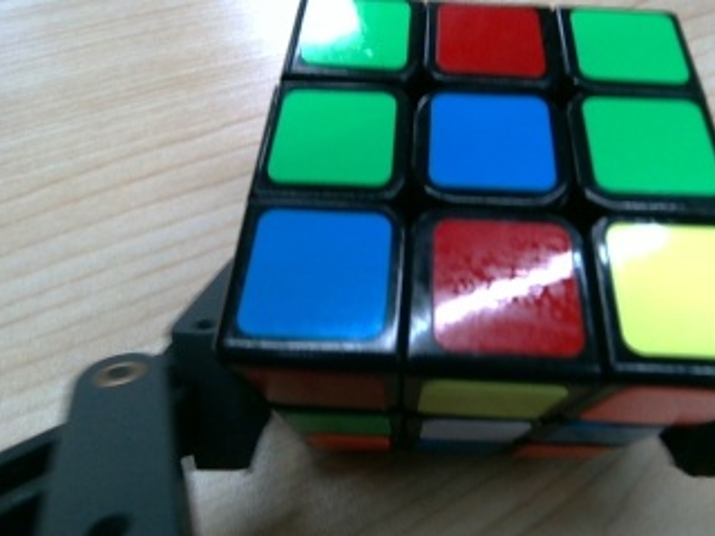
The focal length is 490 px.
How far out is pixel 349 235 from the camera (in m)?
0.05

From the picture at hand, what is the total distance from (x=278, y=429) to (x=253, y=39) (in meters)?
0.12

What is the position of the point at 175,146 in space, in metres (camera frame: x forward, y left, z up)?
(0.136, 0.049, 0.033)

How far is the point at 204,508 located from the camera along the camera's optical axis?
9.2 cm

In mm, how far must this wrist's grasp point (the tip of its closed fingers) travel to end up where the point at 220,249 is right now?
53

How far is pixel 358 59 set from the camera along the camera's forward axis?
61mm

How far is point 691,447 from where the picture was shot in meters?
0.06

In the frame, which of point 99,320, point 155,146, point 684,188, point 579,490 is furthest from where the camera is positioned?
point 155,146

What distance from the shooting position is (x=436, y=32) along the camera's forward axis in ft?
0.20

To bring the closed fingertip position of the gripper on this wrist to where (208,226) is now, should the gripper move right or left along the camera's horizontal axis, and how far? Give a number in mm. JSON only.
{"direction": "left", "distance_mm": 54}

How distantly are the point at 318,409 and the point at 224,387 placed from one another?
16 mm

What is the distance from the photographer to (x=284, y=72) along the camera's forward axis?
62 mm

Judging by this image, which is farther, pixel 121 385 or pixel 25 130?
pixel 25 130

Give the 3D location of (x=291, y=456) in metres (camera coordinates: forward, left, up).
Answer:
(0.096, 0.013, -0.037)

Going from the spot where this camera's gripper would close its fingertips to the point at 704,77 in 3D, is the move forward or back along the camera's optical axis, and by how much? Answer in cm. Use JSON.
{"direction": "forward", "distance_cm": 2.4}

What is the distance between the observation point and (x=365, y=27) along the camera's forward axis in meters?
0.06

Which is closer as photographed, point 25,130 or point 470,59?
point 470,59

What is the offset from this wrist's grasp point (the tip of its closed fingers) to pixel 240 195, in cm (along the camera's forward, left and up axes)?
(1.4, 4.8, 2.6)

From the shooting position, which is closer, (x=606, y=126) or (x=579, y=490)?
(x=606, y=126)

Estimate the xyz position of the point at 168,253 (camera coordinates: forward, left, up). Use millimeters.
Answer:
(120, 45, 3)

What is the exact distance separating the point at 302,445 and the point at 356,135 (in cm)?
6.6

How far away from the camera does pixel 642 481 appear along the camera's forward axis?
8.8 cm

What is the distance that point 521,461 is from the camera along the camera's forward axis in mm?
92

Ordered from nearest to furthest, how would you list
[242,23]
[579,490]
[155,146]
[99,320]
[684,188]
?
[684,188] → [579,490] → [99,320] → [155,146] → [242,23]

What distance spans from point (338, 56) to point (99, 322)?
0.277 feet

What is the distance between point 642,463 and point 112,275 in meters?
0.12

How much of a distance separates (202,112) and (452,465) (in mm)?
114
